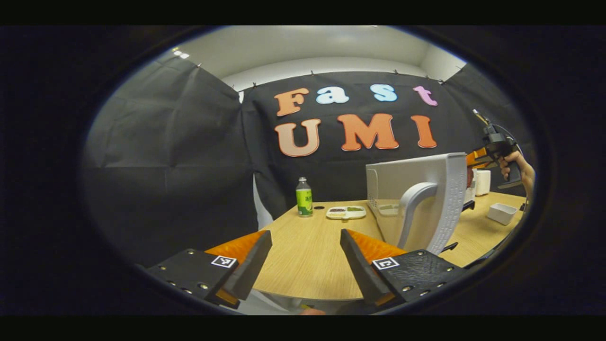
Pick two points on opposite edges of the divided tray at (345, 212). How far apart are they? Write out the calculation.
Real span ~ 17.8 cm
Edges: (325, 213), (366, 211)
Apparent span = sqrt((366 - 325)**2 + (213 - 211)**2) = 41 px
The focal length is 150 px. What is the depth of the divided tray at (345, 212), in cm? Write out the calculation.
Depth = focal length * real span / apparent span = 150 * 17.8 / 41 = 65.1 cm
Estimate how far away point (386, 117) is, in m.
0.844
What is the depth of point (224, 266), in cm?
6.7
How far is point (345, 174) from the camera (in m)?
0.928
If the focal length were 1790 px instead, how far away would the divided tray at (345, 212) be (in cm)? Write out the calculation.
Depth = focal length * real span / apparent span = 1790 * 17.8 / 41 = 777.1 cm
